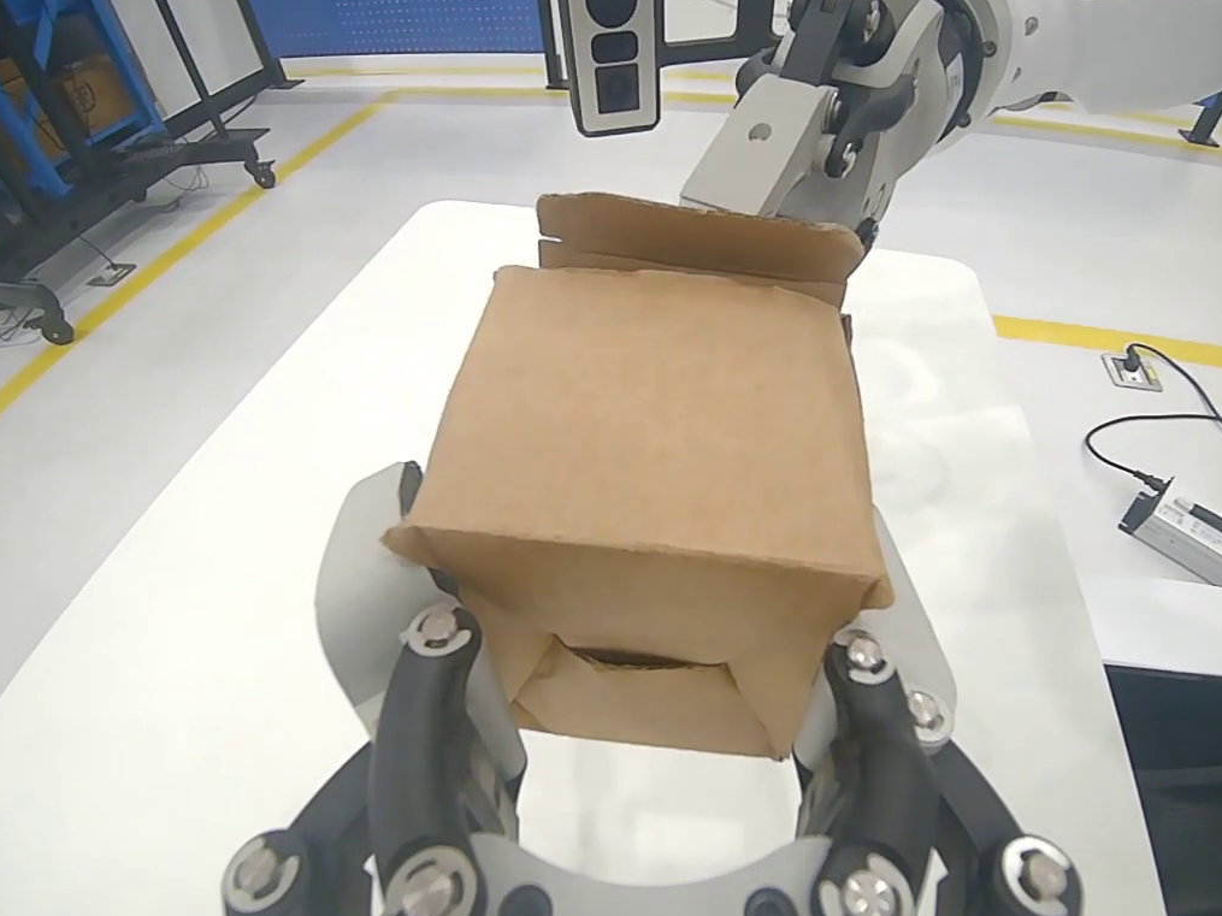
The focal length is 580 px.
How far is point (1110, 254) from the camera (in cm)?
175.9
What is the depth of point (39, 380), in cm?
141.2
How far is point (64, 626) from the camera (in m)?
0.310
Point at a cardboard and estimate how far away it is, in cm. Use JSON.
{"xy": [647, 506], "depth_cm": 9.1}
